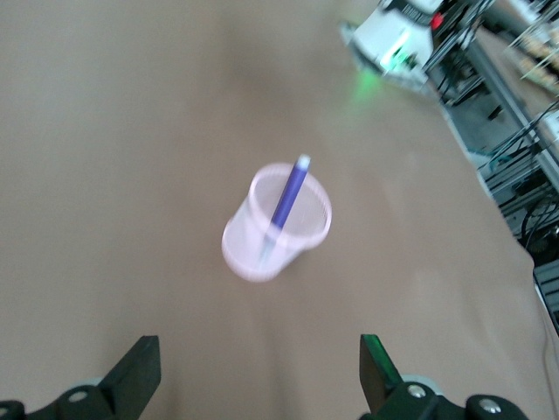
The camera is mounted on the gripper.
Operator: Which has more distance from the camera: the surface at 243,213 or the surface at 261,279?
1: the surface at 261,279 2: the surface at 243,213
Robot: 1
Operator: Which has more distance from the camera: the surface at 17,287 or the surface at 146,266?
1: the surface at 146,266 2: the surface at 17,287
Robot: 1
Operator: Which has more distance from the camera: the holder located at 253,247 or the surface at 534,152?
1: the holder located at 253,247 2: the surface at 534,152
Robot: 2
Operator: At what distance from the camera does the surface at 78,284 appear?
1: 299 mm 2: 153 mm
Robot: 1
Operator: From the holder located at 253,247, how far is the surface at 261,279?
1: 64 mm 2: 32 mm 3: 16 mm
Robot: 1
Operator: how far away is the surface at 308,398 from the camera in this shot
1: 338 mm 2: 156 mm
Robot: 1
Operator: How much is the distance from the surface at 308,398 to the surface at 17,287?
1: 398 mm 2: 282 mm 3: 561 mm
Robot: 2
